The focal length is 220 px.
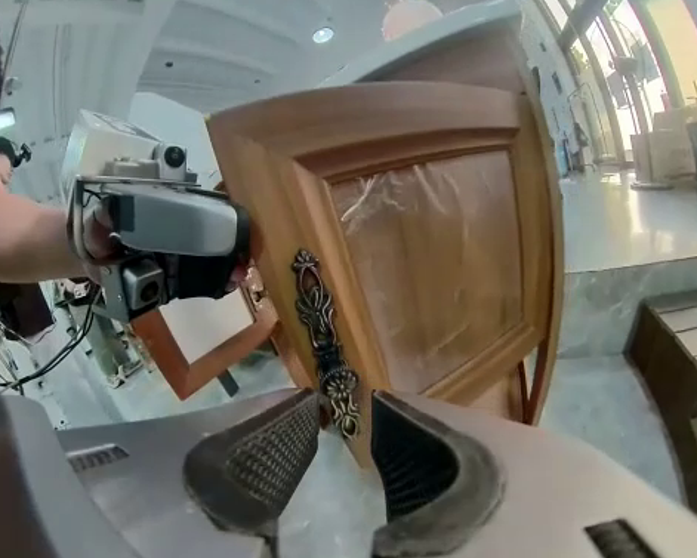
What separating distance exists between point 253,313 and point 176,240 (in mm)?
436

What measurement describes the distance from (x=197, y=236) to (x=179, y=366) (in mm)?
400

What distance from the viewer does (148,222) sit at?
3.22 inches

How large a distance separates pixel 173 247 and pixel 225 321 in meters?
0.410

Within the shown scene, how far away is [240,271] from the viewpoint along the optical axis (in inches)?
6.62

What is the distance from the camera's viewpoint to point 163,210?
0.267 ft

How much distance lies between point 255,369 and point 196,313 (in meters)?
0.895

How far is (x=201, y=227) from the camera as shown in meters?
0.086

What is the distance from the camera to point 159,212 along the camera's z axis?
81 millimetres

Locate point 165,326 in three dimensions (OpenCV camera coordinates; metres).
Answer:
(-0.335, 0.086, 0.332)

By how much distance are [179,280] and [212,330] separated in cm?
30.7

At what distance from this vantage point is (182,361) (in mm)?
349

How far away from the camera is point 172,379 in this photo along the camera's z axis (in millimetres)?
322

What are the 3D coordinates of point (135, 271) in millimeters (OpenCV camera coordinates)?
(-156, -6, 126)

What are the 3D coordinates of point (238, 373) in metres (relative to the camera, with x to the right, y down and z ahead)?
(-0.626, 0.543, 1.139)

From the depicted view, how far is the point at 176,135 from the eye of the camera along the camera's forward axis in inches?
111.48

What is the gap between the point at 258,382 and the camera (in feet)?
3.377

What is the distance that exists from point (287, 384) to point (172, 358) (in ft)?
2.366
